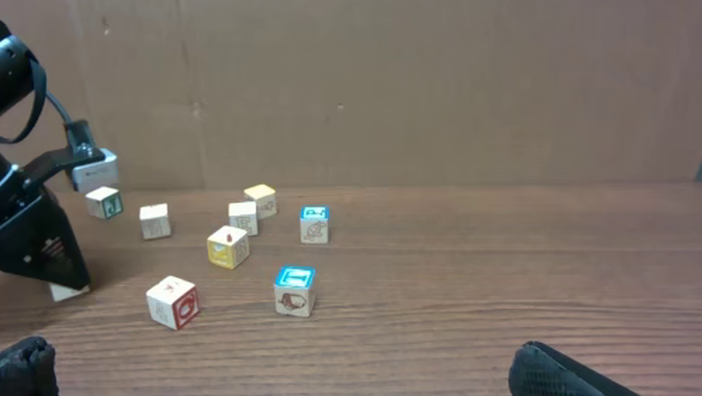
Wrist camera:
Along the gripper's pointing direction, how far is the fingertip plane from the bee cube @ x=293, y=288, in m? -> 0.245 m
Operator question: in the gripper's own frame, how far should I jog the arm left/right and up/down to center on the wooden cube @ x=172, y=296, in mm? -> 103 mm left, then 161 mm down
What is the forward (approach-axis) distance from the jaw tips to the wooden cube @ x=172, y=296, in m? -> 0.238 m
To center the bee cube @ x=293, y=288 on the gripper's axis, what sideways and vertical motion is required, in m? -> 0.002 m left, then 0.157 m down
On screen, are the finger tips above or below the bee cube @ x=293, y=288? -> below
